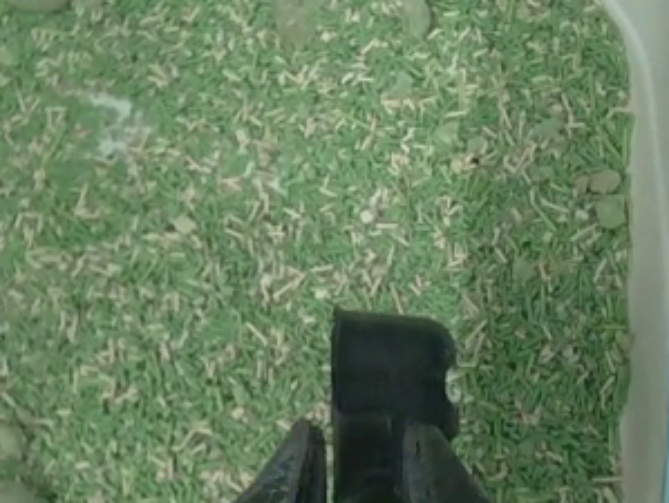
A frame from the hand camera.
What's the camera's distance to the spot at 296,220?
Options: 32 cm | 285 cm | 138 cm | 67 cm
32 cm
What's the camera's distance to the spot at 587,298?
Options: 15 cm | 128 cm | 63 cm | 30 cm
30 cm
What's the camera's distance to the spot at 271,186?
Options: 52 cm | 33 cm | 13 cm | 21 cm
33 cm
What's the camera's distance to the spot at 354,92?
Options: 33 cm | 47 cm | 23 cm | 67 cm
33 cm
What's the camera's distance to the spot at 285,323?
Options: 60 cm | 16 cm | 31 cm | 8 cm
31 cm
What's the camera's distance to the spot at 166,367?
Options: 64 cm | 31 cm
31 cm
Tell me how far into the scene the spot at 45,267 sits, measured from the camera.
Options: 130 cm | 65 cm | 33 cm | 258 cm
33 cm
